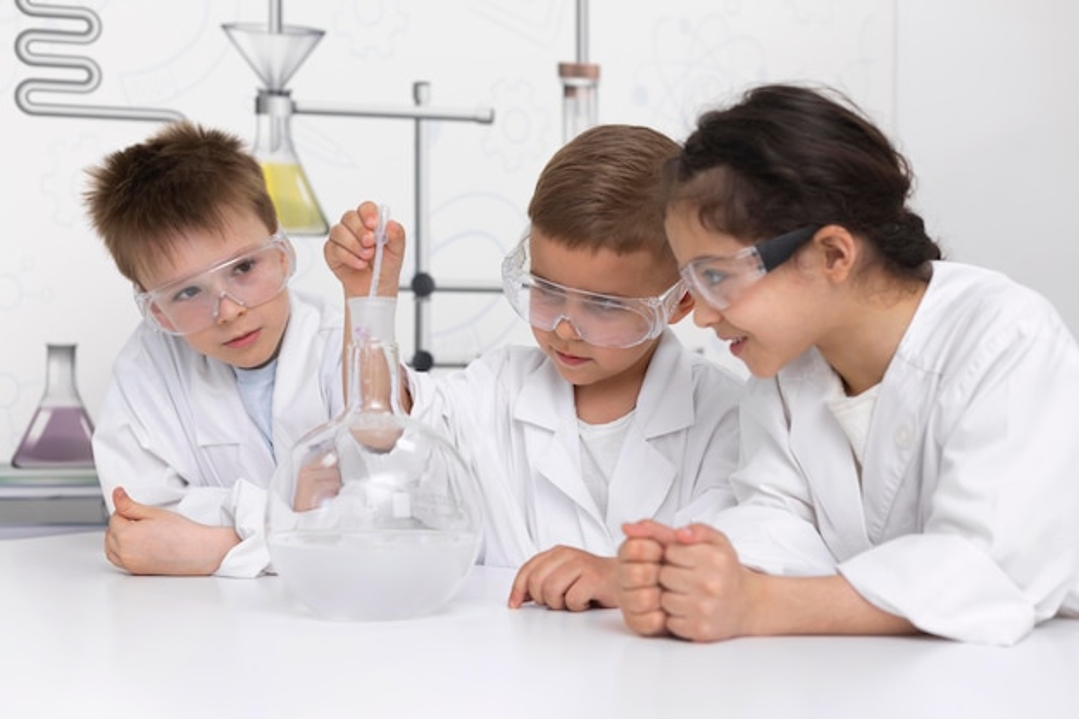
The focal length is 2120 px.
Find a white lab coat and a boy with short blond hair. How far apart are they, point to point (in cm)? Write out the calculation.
White lab coat: pixel (548, 450), depth ≈ 195.2 cm
Boy with short blond hair: pixel (204, 354), depth ≈ 205.1 cm
Difference in the image plane ≈ 34.5 cm
Depth difference = 205.1 − 195.2 = 9.9 cm
Total distance = √(difference in the image plane² + depth difference²) = √(34.5² + 9.9²) = 35.9 cm
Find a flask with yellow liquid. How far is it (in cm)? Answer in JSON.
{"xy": [285, 168], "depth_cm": 244.3}
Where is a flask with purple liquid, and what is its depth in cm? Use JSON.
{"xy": [57, 419], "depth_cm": 238.4}
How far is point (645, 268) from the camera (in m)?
1.86
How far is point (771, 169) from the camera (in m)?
1.61
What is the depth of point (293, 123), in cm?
248.6
